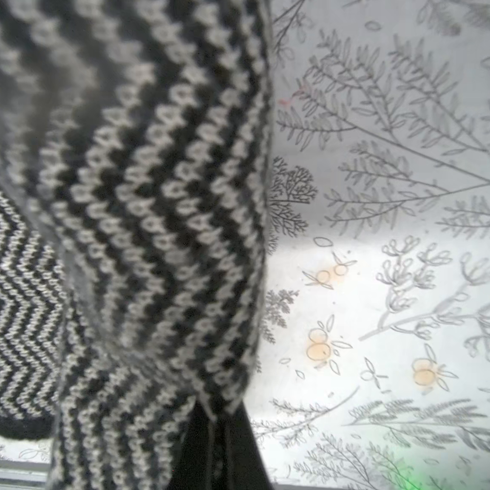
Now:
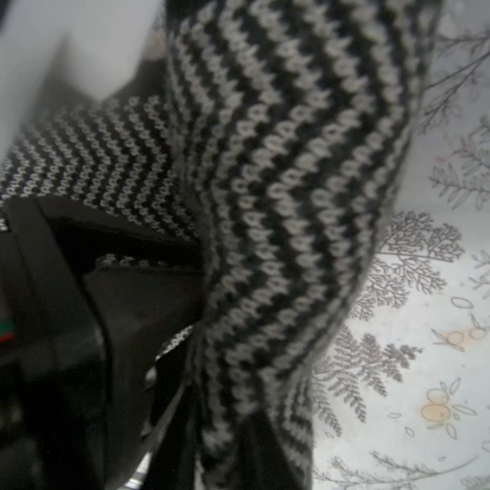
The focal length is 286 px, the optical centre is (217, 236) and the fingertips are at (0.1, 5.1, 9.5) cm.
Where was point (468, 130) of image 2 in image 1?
[302, 72]
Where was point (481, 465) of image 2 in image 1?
[363, 394]
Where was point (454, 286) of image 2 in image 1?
[314, 226]
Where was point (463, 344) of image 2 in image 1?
[330, 282]
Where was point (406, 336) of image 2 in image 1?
[282, 281]
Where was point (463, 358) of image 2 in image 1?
[332, 295]
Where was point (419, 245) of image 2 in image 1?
[278, 190]
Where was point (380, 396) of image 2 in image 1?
[269, 344]
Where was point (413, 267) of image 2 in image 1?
[277, 212]
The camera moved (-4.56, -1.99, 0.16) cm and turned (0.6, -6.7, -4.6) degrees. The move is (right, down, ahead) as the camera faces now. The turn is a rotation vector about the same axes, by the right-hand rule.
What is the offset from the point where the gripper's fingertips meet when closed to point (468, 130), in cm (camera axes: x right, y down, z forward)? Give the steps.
Same point in image 1: (302, 72)
Lens distortion: small
Corrected for the turn = (302, 72) rotated by (-0.6, 6.7, 4.6) degrees = (353, 78)
Parallax in x = 353 - 468 = -115 px
Pixels from centre = 353 - 217 = 136 px
Depth = (focal length * move right - pixels from centre * move ahead) / parallax = (286 * (-4.56) - 136 * 0.16) / (-115) = (-1304.16 - 21.76) / (-115) = -1325.92 / (-115) = 11.5 cm
Right of the camera ≈ 10.1 cm
Down from the camera ≈ -4.0 cm
Offset = (right, down, depth) - fingertips = (10.1, -4.0, 11.5) - (0.1, 5.1, 9.5) = (10.0, -9.1, 2.0) cm
Would the fingertips close on that exact spot? no
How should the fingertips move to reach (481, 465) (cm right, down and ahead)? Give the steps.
Same point in image 1: (363, 394)
Lens distortion: small
Corrected for the turn = (363, 394) rotated by (-0.6, 6.7, 4.6) degrees = (394, 422)
Parallax in x = 394 - 481 = -87 px
Pixels from centre = 394 - 217 = 177 px
Depth = (focal length * move right - pixels from centre * move ahead) / parallax = (286 * (-4.56) - 177 * 0.16) / (-87) = (-1304.16 - 28.32) / (-87) = -1332.48 / (-87) = 15.3 cm
Right of the camera ≈ 14.2 cm
Down from the camera ≈ 11.4 cm
Offset = (right, down, depth) - fingertips = (14.2, 11.4, 15.3) - (0.1, 5.1, 9.5) = (14.1, 6.3, 5.8) cm
Would the fingertips close on that exact spot? no
